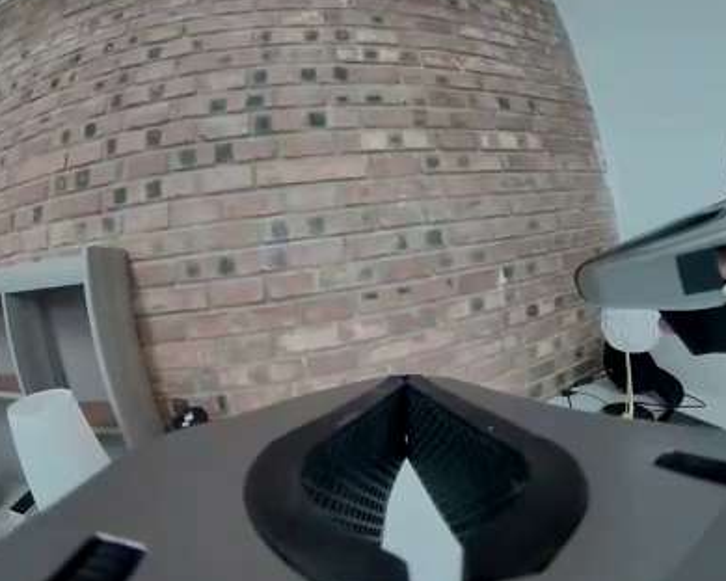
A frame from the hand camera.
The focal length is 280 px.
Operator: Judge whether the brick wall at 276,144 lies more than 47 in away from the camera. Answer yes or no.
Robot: no
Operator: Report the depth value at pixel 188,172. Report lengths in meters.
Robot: 0.52 m
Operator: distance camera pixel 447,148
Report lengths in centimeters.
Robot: 59 cm
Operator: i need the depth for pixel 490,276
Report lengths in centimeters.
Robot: 64 cm
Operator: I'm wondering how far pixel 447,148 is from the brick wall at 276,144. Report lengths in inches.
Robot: 16 in
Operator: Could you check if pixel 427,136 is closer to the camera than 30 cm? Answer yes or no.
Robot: no
